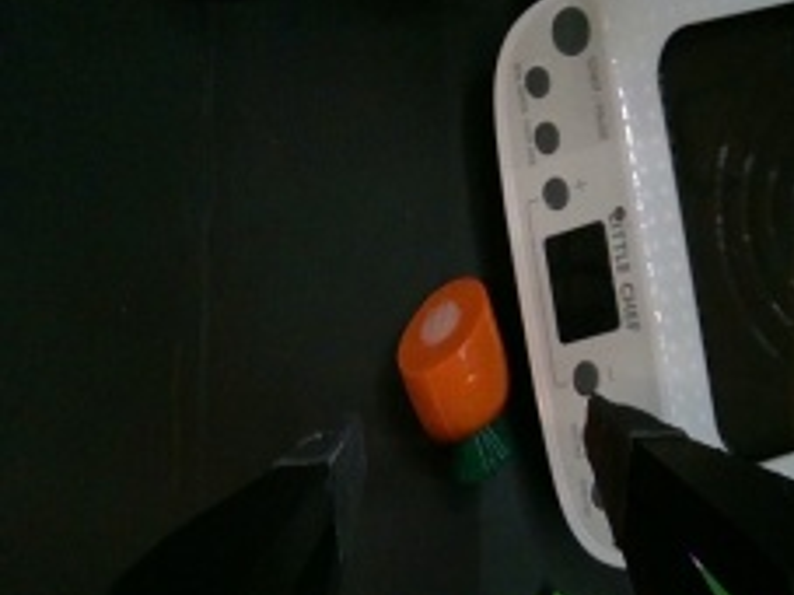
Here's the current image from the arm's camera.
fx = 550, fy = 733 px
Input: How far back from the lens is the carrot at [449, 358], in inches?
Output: I'd say 7.0 in.
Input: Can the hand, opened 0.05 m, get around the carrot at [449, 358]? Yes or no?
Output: Yes.
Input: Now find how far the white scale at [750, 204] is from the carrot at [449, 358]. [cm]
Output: 11.2 cm
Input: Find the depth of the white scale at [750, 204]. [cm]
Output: About 18.9 cm.
